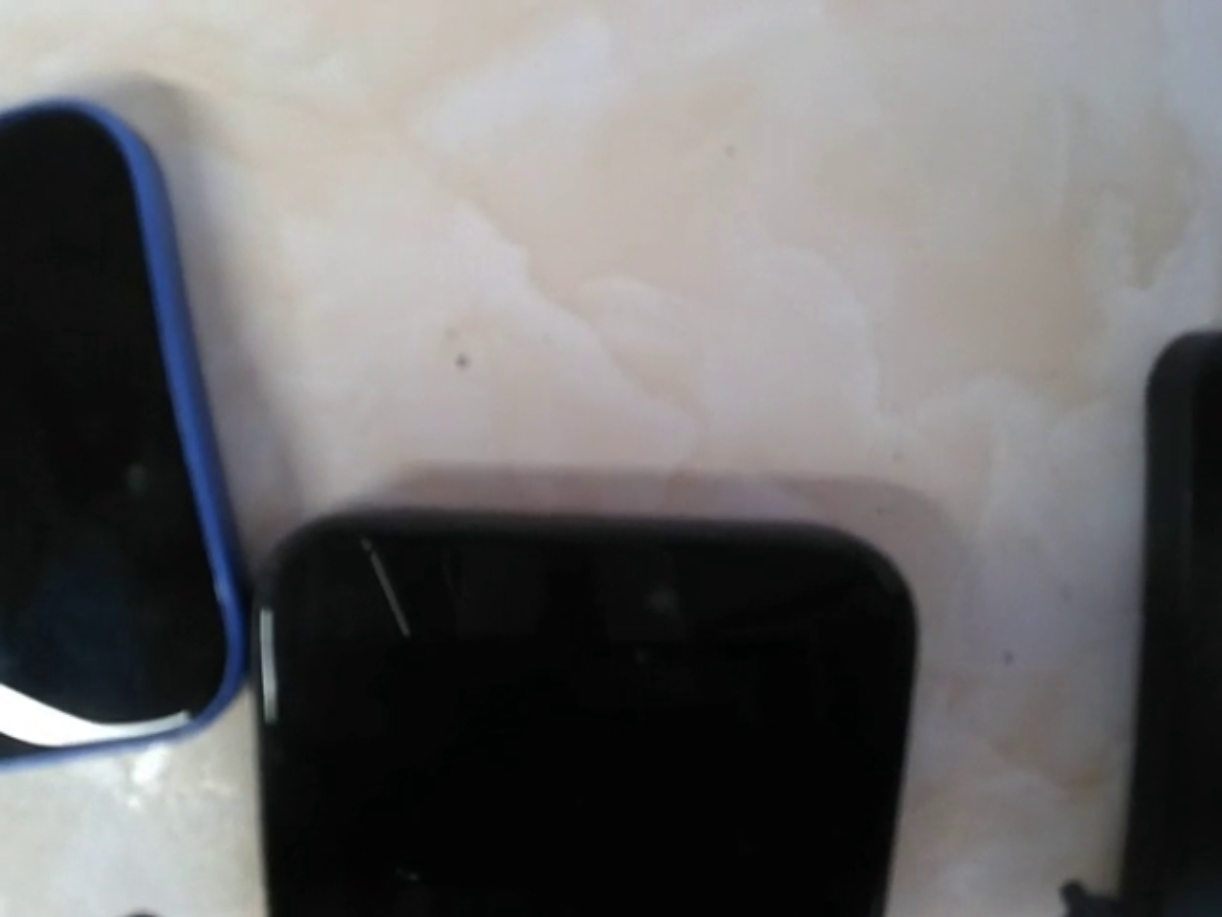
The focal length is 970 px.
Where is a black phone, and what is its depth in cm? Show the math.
Position in the image: (524, 715)
Opposite edges: (260, 714), (907, 714)
Size in pixels = 907 − 260 = 647 px
Physical size ≈ 7.0 cm
Depth = focal length × physical size / size in pixels = 970 × 7.0 / 647 = 10.5 cm
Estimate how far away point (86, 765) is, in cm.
10.7
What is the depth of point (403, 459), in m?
0.11
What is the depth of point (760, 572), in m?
0.10
